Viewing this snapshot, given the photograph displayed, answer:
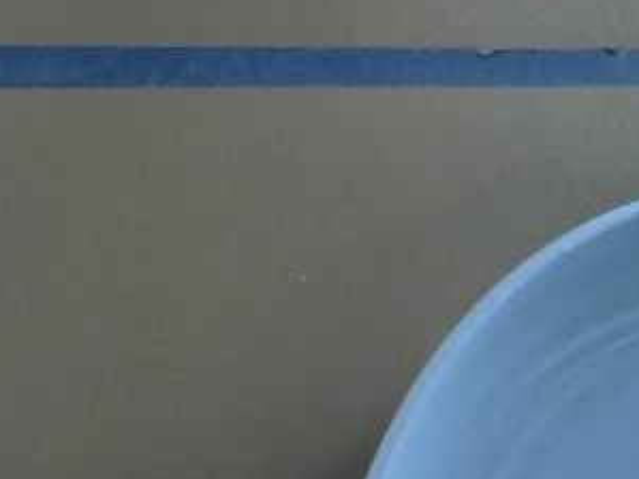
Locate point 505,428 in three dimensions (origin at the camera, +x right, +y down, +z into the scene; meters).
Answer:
(0.035, 0.035, 0.187)

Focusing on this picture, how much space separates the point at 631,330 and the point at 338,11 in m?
0.091

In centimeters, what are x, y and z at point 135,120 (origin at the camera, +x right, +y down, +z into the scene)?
(-3.7, -2.4, 20.1)

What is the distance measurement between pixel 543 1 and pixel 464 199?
0.181 feet

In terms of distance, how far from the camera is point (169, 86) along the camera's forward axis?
20.4 cm

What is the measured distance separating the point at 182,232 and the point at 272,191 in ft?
0.066

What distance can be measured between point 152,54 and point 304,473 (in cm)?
9.0

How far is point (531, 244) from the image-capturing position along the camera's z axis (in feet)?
0.687

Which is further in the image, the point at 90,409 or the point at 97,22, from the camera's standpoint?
the point at 97,22

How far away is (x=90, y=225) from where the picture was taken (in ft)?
0.632

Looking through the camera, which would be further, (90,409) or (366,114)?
(366,114)

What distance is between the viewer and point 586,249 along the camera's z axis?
18.6 cm

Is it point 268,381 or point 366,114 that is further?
point 366,114

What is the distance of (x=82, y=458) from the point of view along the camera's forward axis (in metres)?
0.180

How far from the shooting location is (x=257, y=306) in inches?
7.65

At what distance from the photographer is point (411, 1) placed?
0.727 feet

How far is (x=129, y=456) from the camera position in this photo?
182mm

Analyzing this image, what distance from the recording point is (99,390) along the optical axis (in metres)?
0.184

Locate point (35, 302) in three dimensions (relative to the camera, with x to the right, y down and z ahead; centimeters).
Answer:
(-5.3, 1.2, 18.6)
